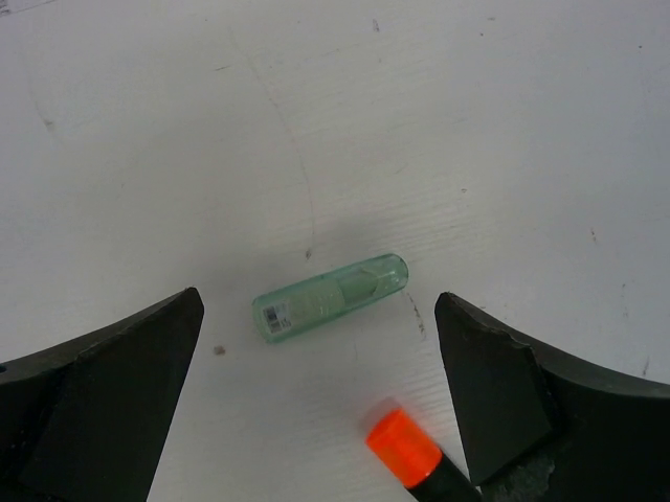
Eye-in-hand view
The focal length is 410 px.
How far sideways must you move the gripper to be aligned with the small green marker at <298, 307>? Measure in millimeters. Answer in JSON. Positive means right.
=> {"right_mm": -13}
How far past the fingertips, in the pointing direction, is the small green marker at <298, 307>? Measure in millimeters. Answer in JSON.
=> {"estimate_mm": 36}
